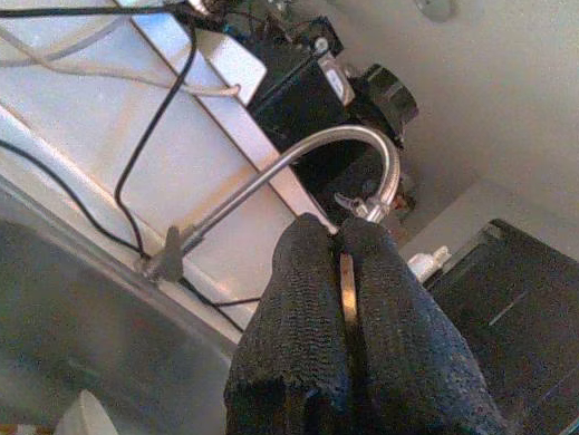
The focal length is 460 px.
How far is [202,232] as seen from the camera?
22.97 inches

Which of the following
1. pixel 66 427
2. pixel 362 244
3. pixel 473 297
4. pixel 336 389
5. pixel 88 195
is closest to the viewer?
pixel 336 389

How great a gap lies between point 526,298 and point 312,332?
673mm

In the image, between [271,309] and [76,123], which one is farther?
[76,123]

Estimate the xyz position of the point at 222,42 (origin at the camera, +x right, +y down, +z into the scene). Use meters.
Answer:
(-0.076, -0.198, 0.505)

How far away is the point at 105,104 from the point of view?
515mm

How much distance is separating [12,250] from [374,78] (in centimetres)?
67.0

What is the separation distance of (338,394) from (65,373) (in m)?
0.577

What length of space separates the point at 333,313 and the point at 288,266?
0.012m

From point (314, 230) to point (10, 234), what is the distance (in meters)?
0.430

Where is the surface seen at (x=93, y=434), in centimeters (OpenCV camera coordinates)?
(-20.0, 22.1, 46.0)

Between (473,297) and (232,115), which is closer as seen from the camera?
(232,115)

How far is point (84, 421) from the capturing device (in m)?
0.458

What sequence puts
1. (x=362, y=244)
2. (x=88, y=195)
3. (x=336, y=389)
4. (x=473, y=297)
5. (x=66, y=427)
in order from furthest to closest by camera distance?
(x=473, y=297) → (x=88, y=195) → (x=66, y=427) → (x=362, y=244) → (x=336, y=389)

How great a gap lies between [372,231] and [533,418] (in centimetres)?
59.9

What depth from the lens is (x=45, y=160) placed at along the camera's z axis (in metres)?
0.512

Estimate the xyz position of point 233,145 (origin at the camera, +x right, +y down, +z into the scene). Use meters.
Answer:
(-0.076, -0.097, 0.609)

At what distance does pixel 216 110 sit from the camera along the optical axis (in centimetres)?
55.9

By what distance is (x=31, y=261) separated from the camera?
1.501 feet

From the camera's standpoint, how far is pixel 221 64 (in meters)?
0.510

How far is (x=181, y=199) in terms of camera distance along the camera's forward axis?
617mm

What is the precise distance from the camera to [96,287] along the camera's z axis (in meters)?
0.516

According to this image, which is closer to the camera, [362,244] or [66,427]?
[362,244]
